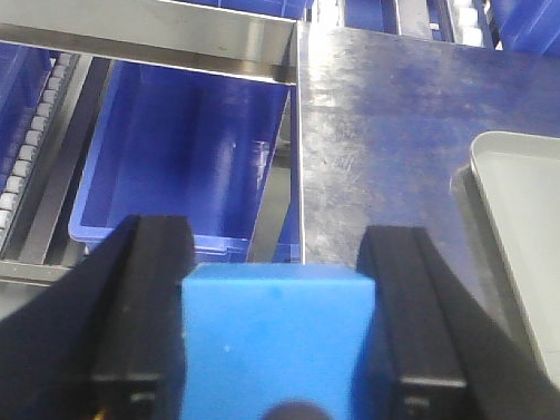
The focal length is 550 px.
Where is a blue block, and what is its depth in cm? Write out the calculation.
Pixel: (278, 347)
Opposite edges: (185, 349), (363, 349)
Size in the image = 363 - 185 = 178 px
Physical size: about 3.0 cm
Distance from the camera = focal length * physical size / size in the image = 550 * 3.0 / 178 = 9.3 cm
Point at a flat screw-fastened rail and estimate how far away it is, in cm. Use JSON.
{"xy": [107, 27], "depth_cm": 58.4}
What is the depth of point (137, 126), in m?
1.113
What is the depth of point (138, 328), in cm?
8.3
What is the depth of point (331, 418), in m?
0.090
